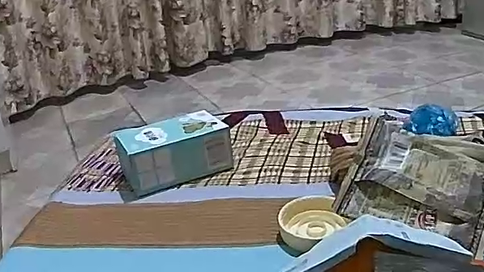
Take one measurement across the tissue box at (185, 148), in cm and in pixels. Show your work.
Actual size ≈ 11.5 cm
Opposite edges: (121, 165), (230, 137)
Size in pixels = sqrt((230 - 121)^2 + (165 - 137)^2) = 113 px
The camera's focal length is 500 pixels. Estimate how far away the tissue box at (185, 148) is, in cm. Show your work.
Distance = focal length * actual size / size in pixels = 500 * 11.5 / 113 = 50.9 cm
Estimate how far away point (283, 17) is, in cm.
267.4
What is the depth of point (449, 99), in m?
2.026
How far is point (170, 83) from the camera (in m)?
2.348
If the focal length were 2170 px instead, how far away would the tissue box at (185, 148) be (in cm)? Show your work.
Distance = focal length * actual size / size in pixels = 2170 * 11.5 / 113 = 220.8 cm
